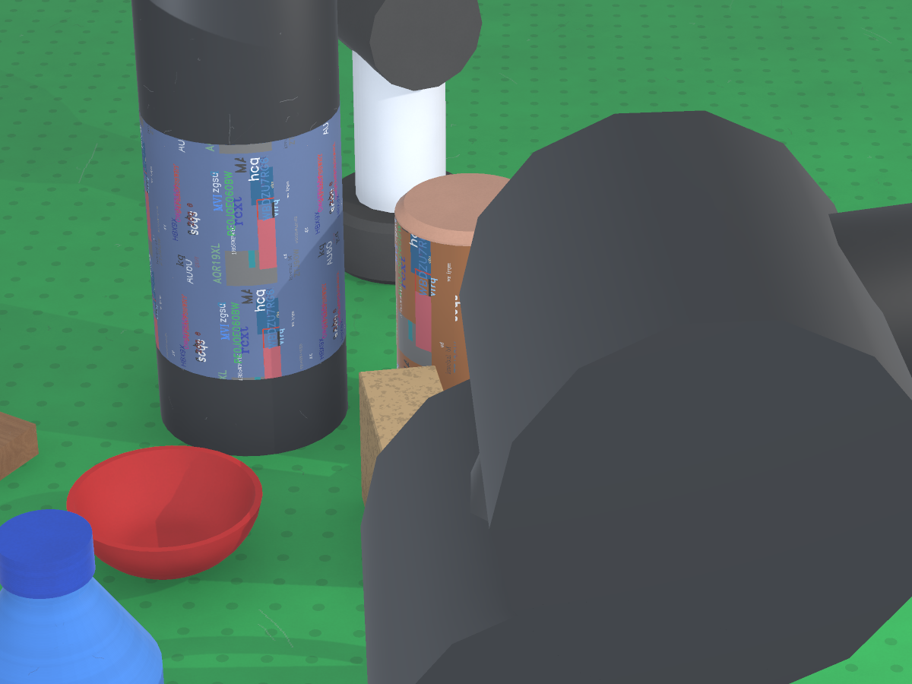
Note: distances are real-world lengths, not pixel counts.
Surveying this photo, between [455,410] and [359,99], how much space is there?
569 millimetres

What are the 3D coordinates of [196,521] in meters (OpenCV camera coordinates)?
(-0.112, 0.078, 1.045)

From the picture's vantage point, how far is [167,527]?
104.1 cm

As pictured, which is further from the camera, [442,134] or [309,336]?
[442,134]

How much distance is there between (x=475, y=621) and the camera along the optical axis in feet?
1.921

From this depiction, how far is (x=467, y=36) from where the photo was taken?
1.195m

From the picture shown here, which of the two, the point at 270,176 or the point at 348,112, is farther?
the point at 348,112

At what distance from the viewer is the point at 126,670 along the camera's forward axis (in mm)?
752

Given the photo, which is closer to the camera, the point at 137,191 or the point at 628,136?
the point at 628,136

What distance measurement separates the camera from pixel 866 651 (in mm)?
970

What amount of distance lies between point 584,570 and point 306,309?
0.514 m

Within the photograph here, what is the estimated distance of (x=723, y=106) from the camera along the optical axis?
144.2 centimetres

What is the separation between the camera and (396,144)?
122.0cm

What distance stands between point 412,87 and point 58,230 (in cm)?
22.9

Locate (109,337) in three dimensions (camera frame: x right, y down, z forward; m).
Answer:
(-0.171, -0.002, 1.197)

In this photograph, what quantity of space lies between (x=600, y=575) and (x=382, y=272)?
67.3 cm

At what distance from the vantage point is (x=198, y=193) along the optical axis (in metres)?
1.038
